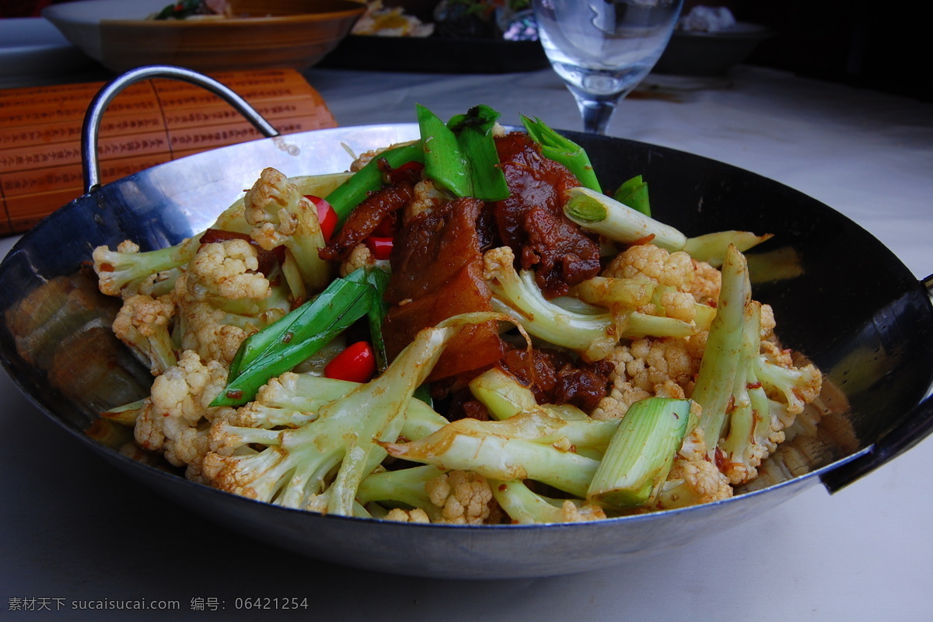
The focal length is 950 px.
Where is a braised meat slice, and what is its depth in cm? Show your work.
Location: (442, 286)
Edges: (435, 210), (447, 375)
Size in the image = √((447 - 435)² + (375 - 210)²) = 165 px
Actual size ≈ 4.7 cm
Depth = focal length · actual size / size in the image = 950 · 4.7 / 165 = 27.1 cm
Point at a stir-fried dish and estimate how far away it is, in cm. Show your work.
Location: (457, 340)
Edges: (116, 323), (815, 368)
Size in the image = √((815 - 116)² + (368 - 323)²) = 700 px
Actual size ≈ 19.9 cm
Depth = focal length · actual size / size in the image = 950 · 19.9 / 700 = 27.0 cm
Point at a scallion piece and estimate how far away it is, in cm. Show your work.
Location: (293, 340)
Edges: (211, 403), (368, 284)
Size in the image = √((368 - 211)² + (403 - 284)²) = 197 px
Actual size ≈ 5.5 cm
Depth = focal length · actual size / size in the image = 950 · 5.5 / 197 = 26.5 cm
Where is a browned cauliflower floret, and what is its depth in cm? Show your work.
Location: (182, 410)
Edges: (165, 458), (200, 357)
Size in the image = √((200 - 165)² + (458 - 357)²) = 107 px
Actual size ≈ 2.8 cm
Depth = focal length · actual size / size in the image = 950 · 2.8 / 107 = 24.9 cm
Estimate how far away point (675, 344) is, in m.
0.279
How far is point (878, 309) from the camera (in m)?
0.290
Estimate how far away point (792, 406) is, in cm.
27.5
